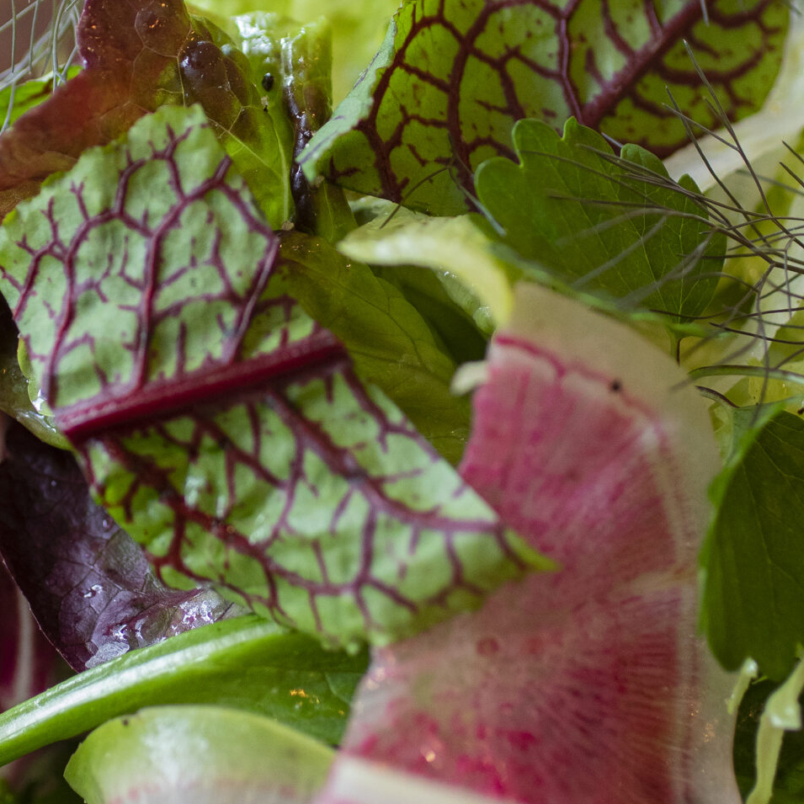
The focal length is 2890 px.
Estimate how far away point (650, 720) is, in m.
0.260
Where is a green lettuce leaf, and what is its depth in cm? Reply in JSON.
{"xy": [233, 399], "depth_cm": 26.0}
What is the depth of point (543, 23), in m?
0.298
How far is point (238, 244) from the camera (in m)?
0.262
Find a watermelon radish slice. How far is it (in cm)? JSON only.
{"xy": [565, 646], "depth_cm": 25.9}
